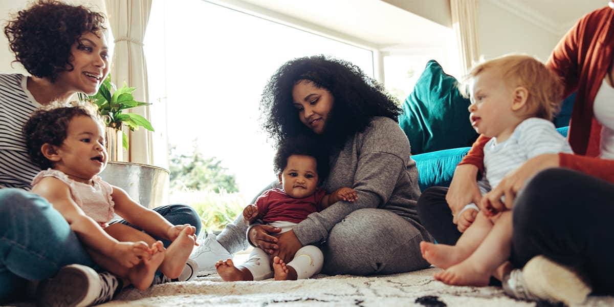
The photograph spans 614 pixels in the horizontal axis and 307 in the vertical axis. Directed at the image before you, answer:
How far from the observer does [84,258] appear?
0.99m

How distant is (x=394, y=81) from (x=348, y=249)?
3.34 m

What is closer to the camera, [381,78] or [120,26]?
[120,26]

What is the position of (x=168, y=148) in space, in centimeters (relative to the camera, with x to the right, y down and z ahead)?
(-84, -3, 273)

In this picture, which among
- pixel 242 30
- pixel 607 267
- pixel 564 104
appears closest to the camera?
pixel 607 267

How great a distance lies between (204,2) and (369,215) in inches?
94.2

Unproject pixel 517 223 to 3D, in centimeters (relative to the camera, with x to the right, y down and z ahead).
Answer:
(33, 11, 71)

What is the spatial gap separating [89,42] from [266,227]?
2.60ft

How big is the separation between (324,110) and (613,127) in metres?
0.88

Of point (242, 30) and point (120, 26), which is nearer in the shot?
point (120, 26)

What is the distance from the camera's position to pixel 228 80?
3.88m

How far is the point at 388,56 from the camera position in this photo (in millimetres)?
4449

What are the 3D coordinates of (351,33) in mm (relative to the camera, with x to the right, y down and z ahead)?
(412, -1102, 4145)

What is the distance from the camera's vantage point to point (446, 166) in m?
1.92

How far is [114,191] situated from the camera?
4.24 feet

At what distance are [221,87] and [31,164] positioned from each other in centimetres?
274

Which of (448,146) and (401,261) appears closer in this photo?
(401,261)

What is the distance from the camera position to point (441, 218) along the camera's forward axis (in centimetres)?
108

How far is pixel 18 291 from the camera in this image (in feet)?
3.35

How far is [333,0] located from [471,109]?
107 inches

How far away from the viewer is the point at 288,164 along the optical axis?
160cm

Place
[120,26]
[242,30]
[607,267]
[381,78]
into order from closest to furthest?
[607,267] → [120,26] → [242,30] → [381,78]

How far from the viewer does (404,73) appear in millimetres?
4488
